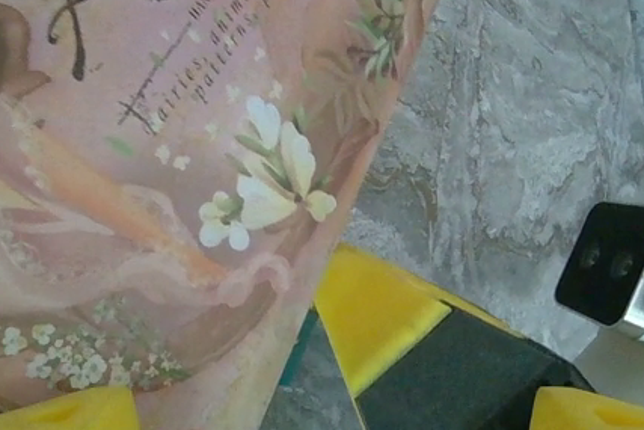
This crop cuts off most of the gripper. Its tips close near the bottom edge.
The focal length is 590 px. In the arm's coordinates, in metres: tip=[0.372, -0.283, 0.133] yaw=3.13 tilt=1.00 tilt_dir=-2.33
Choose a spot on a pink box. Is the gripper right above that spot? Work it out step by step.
Pink box: at (61, 138)
Where the gripper would land: (226, 402)
Error right in the image ~ -0.037 m
Error up in the image ~ 0.043 m
Image right, in the arm's axes = (cos(yaw), sin(yaw)) = (cos(3.13), sin(3.13)) = (-1.000, 0.012)
Image up, in the arm's axes = (-sin(yaw), cos(yaw)) = (-0.012, -1.000)
Move = error right * image right + error up * image up = -0.037 * (-1.000, 0.012) + 0.043 * (-0.012, -1.000) = (0.036, -0.043) m
Target = tip + move = (0.372, -0.283) + (0.036, -0.043) = (0.408, -0.326) m
Distance to move = sqrt(0.036**2 + (-0.043)**2) = 0.056 m
Lined up (within 0.02 m)? 0.056 >= 0.02, so no
